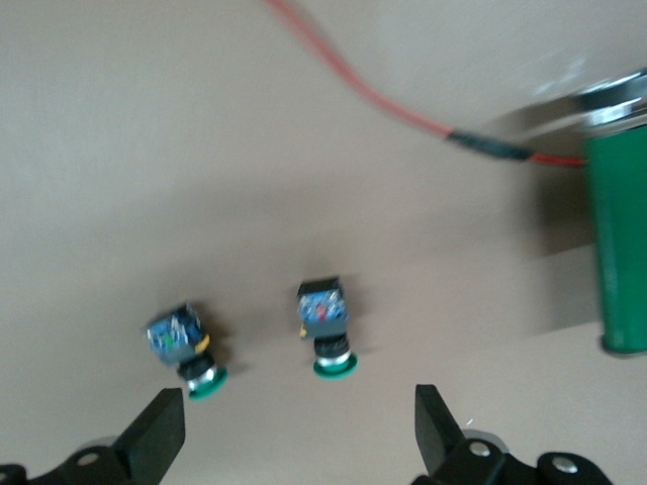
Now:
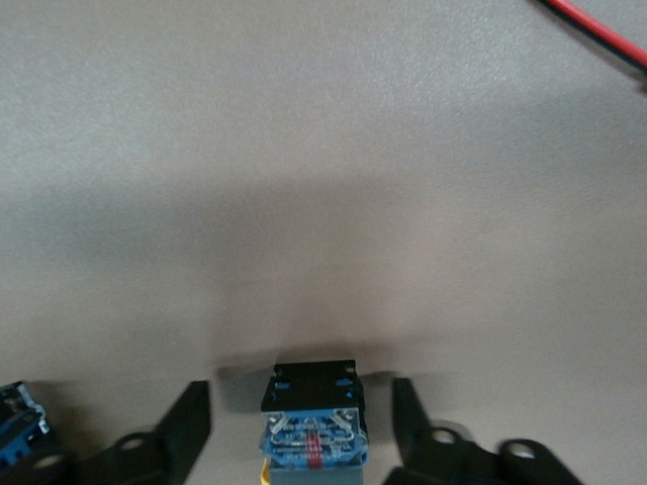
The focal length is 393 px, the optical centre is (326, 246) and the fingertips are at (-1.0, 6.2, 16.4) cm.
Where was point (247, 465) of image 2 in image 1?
[293, 332]
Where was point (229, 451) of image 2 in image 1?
[285, 328]
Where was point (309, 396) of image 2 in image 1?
[317, 289]
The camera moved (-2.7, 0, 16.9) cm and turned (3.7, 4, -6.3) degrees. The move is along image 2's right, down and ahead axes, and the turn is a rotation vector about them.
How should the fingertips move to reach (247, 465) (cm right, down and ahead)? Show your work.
Match in image 1: (293, 332)
Lens distortion: small
Without the rotation = (293, 332) rotated by (-3.7, -4, 6.3) degrees = (254, 354)
Shift in y = 354 - 465 = -111 px
Pixels from centre = 354 - 246 = 108 px
Depth = (focal length · move down - pixels from centre · move ahead) / shift = (393 · 0 - 108 · 16.9) / (-111) = (0 - 1825.2) / (-111) = -1825.2 / (-111) = 16.4 cm
Right of the camera = (x - centre x) · depth / focal length = (247 - 326) · 16.4 / 393 = -3.3 cm
Down from the camera = (y - centre y) · depth / focal length = (465 - 246) · 16.4 / 393 = 9.1 cm
Offset = (right, down, depth) - fingertips = (-3.3, 9.1, 16.4) - (-1.0, 6.2, 16.4) = (-2.3, 2.9, 0.0) cm
Between the fingers? no
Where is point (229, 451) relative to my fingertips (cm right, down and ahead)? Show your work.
Match in image 1: (285, 328)
Lens distortion: small
Without the rotation = (285, 328) rotated by (-3.7, -4, 6.3) degrees = (246, 349)
Shift in y = 349 - 451 = -102 px
Pixels from centre = 349 - 246 = 103 px
Depth = (focal length · move down - pixels from centre · move ahead) / shift = (393 · 0 - 103 · 16.9) / (-102) = (0 - 1740.7) / (-102) = -1740.7 / (-102) = 17.1 cm
Right of the camera = (x - centre x) · depth / focal length = (229 - 326) · 17.1 / 393 = -4.2 cm
Down from the camera = (y - centre y) · depth / focal length = (451 - 246) · 17.1 / 393 = 8.9 cm
Offset = (right, down, depth) - fingertips = (-4.2, 8.9, 17.1) - (-1.0, 6.2, 16.4) = (-3.2, 2.7, 0.7) cm
Between the fingers? no
